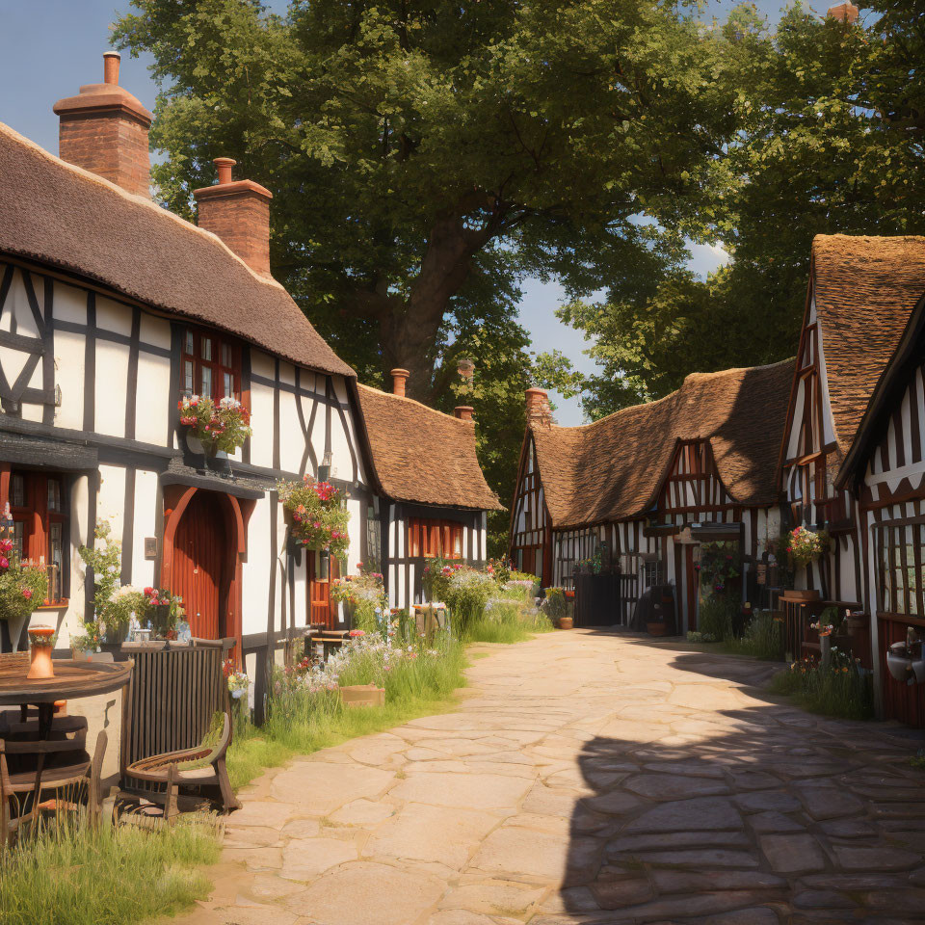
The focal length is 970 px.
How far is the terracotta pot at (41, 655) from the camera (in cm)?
655.9
